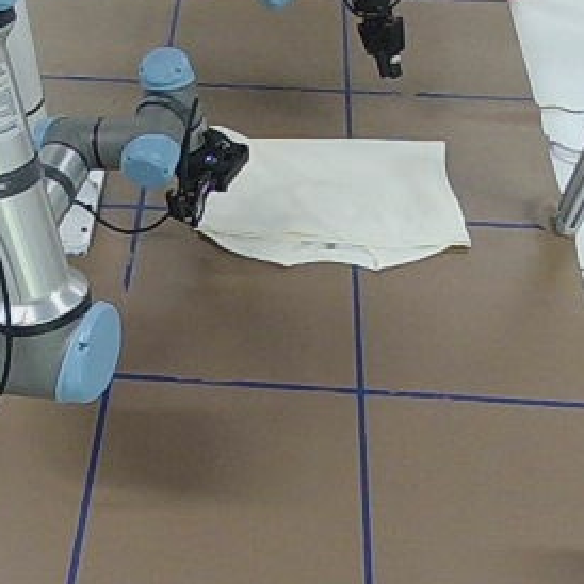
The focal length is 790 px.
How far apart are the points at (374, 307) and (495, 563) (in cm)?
48.0
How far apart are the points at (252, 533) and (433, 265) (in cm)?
62.3
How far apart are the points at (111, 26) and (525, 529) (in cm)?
146.4
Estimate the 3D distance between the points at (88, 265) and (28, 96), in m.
0.290
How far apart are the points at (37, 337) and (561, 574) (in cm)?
75.8
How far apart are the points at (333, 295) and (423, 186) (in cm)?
32.6
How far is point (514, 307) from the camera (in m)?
1.342
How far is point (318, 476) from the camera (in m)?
1.151
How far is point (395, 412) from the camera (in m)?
1.220
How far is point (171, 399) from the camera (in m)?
1.226
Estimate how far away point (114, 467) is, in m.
1.157
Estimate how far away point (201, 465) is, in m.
1.159
